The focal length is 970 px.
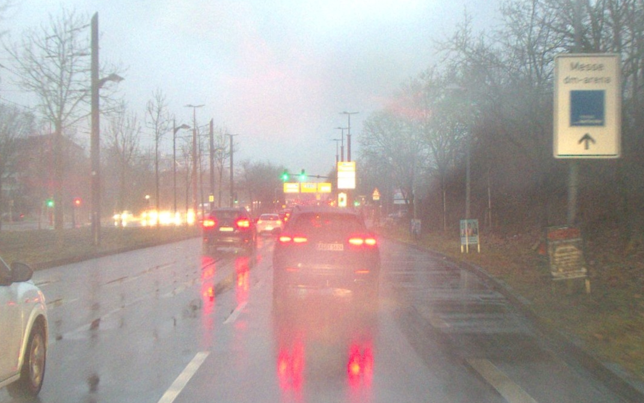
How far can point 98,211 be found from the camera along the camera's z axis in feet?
119

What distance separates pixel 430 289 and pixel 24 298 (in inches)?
374

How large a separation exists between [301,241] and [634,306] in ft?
17.4

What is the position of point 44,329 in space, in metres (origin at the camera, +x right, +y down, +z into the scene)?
(-2.01, 0.89, 7.06)

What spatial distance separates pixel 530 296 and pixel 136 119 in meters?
28.3

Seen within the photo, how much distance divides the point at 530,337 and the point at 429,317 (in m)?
2.03

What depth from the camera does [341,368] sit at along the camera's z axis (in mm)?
15862

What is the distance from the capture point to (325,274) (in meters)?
15.9

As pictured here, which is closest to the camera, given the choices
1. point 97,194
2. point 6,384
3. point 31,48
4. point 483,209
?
point 6,384

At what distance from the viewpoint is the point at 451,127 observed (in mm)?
16981

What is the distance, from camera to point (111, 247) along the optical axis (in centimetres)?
3500

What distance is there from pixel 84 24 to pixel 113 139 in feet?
39.0

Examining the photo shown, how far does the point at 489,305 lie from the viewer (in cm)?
1699

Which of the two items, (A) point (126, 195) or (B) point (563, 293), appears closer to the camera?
(B) point (563, 293)

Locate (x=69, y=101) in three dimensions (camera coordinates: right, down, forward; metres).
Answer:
(-8.06, -3.05, 31.13)

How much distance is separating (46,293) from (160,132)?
45.0 m

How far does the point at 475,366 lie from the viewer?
16.7 metres

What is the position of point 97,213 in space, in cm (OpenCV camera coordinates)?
(-836, 44, 3623)

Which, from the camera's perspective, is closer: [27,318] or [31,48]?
[27,318]

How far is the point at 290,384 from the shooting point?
1577cm

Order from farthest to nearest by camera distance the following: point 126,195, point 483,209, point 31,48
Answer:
1. point 126,195
2. point 31,48
3. point 483,209

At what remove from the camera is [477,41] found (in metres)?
16.8

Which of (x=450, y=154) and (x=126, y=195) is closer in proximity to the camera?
(x=450, y=154)
